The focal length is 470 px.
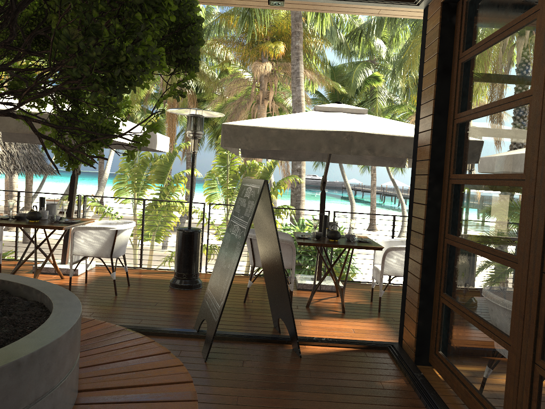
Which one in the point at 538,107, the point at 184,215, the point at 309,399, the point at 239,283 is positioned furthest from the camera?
the point at 184,215

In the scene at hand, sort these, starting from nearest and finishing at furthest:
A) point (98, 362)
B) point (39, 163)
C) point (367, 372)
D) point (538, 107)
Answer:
point (98, 362), point (538, 107), point (367, 372), point (39, 163)

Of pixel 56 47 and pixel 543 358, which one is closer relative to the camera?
pixel 56 47

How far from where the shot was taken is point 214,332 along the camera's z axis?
355cm

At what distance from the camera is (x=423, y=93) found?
12.8ft

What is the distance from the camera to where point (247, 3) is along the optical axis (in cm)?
431

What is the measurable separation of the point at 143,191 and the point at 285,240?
802 cm

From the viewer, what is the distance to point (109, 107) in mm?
1258

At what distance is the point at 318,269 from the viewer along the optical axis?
625 centimetres

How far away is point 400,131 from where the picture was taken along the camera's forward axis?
445 cm

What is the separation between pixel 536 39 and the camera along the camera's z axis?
2499mm

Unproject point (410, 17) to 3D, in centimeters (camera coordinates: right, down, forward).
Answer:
(128, -165, 438)

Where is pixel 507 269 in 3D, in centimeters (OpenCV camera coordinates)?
(133, 42, 266)

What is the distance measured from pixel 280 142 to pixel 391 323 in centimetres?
220

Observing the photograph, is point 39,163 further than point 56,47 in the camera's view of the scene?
Yes

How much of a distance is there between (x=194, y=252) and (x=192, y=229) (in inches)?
11.0

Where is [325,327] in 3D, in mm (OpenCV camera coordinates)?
(510, 1274, 4547)

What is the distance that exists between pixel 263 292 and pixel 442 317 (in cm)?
263

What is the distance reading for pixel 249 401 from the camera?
9.73ft

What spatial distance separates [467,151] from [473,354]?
1359 millimetres

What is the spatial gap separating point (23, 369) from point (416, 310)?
304cm

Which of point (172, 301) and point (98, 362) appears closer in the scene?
point (98, 362)

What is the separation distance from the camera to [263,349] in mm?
3872
